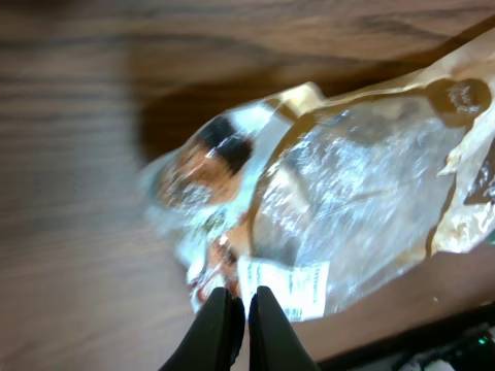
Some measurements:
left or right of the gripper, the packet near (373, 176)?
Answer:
right
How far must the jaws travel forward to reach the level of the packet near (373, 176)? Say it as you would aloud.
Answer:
two inches
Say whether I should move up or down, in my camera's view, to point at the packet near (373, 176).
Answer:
up
